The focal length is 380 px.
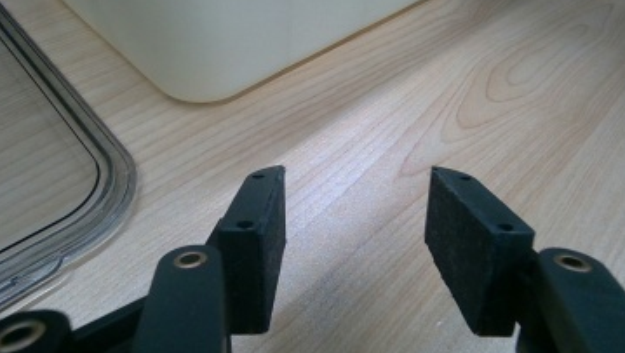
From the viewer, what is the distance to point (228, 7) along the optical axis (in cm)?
14.1

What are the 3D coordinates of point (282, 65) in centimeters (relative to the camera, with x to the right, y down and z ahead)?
(-1.4, -5.5, 18.5)

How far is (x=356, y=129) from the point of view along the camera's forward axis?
0.563 feet

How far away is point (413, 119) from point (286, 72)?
0.069 meters

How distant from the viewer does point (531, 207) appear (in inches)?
5.86

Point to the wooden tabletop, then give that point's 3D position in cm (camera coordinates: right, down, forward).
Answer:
(490, 98), at (9.2, -4.1, 19.2)

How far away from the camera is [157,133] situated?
16.2 centimetres

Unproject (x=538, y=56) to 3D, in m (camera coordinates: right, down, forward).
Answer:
(0.135, -0.072, 0.221)

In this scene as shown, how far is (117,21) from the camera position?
0.162 metres

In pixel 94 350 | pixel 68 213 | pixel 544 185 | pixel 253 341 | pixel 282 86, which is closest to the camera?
pixel 94 350

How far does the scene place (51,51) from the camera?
191mm

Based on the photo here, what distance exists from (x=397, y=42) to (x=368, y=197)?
0.382 feet

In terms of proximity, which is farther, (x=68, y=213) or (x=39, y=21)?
(x=39, y=21)

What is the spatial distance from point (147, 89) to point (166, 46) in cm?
3.9

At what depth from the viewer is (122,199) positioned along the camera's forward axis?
139 millimetres

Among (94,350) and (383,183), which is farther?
(383,183)

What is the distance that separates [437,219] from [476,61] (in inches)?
6.05

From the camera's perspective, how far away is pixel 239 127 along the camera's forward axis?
16.7 centimetres
